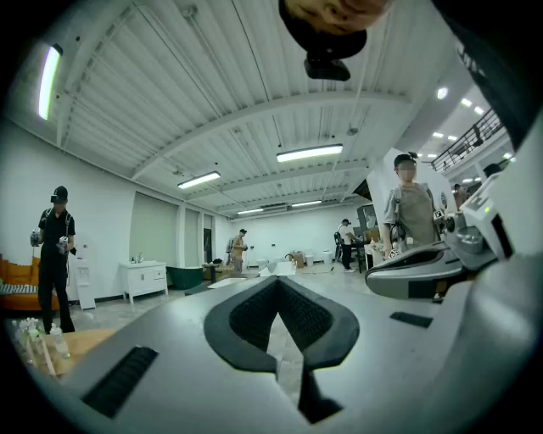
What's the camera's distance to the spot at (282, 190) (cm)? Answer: 416 cm
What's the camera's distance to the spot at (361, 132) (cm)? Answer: 185 cm
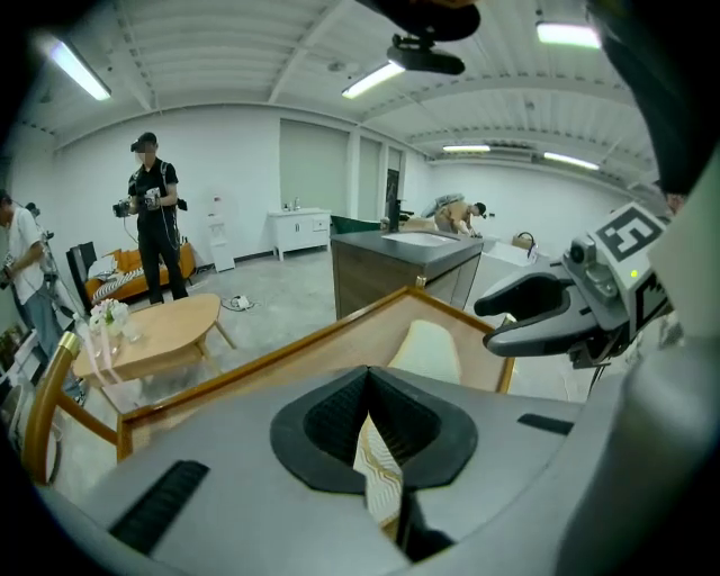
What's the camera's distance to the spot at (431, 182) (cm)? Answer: 459 cm
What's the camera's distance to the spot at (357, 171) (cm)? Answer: 322 cm
